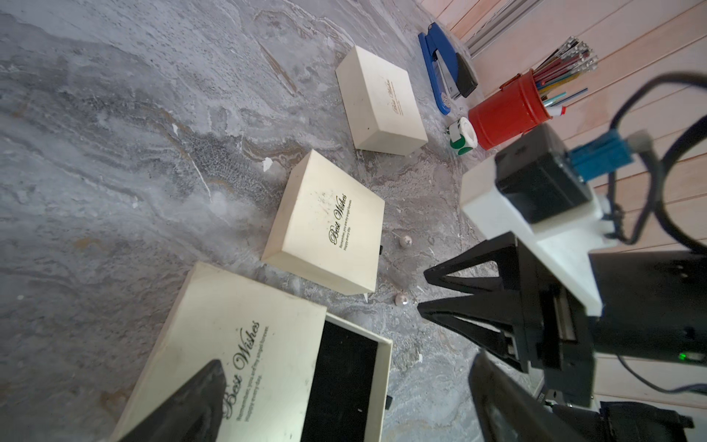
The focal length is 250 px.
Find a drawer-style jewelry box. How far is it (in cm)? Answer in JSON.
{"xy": [229, 302], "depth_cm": 12.3}
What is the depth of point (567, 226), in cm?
10.8
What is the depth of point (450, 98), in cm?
45.9
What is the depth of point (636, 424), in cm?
29.4
